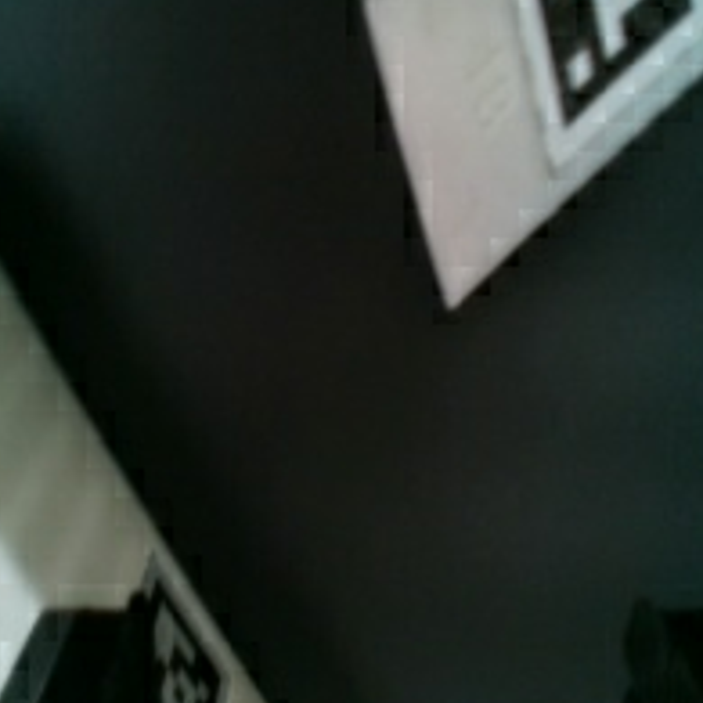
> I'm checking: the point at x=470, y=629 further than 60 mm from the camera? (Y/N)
Y
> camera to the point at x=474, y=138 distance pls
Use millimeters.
88 mm
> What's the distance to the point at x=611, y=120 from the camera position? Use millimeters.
89 mm
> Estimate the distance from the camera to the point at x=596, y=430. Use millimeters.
130 mm
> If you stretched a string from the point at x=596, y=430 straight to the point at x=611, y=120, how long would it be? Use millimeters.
54 mm
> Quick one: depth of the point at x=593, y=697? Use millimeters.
144 mm
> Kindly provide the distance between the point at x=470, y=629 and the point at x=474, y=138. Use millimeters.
76 mm
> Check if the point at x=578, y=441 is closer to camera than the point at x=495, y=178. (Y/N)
N
